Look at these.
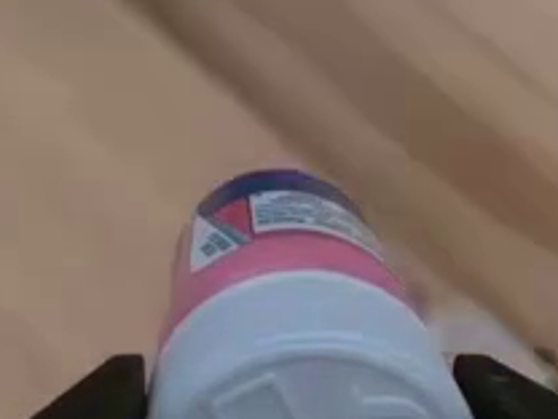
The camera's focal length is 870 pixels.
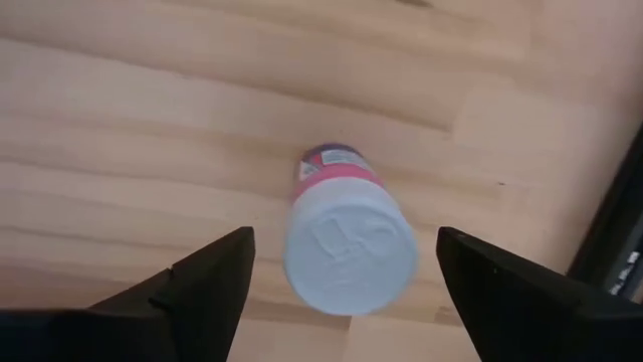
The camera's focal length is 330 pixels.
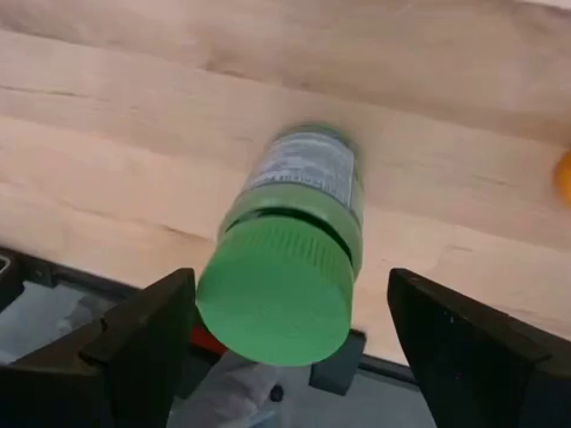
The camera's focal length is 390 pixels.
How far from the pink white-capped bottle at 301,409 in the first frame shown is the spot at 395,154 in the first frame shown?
About 10.7 inches
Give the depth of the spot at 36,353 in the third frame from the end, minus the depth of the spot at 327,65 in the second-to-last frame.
7.4 inches
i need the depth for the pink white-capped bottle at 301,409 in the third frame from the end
About 3.6 inches
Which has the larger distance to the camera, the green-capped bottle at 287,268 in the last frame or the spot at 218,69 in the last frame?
The spot at 218,69 in the last frame
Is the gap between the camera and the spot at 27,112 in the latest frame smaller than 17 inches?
Yes
